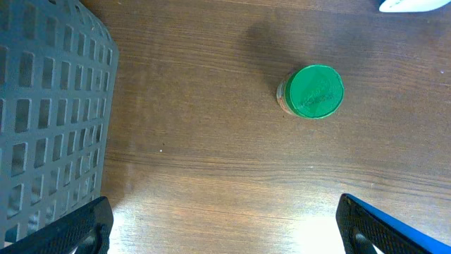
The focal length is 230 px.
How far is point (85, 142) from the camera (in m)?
0.302
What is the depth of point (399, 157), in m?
0.366
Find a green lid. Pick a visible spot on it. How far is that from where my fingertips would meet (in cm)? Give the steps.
Where the fingertips would meet: at (224, 208), depth ≈ 9.5 cm
Green lid: at (315, 88), depth ≈ 27.6 cm
Forward = object depth − fingertip depth = 27.6 − 9.5 = 18.1 cm
Right of the fingertips ≈ 10.8 cm
Down from the fingertips ≈ -8.1 cm
Distance = √(forward² + right² + down²) = √(18.1² + 10.8² + (-8.1)²) = 22.6 cm
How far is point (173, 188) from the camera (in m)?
0.380
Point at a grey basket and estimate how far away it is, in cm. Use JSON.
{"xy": [60, 53], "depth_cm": 21.5}
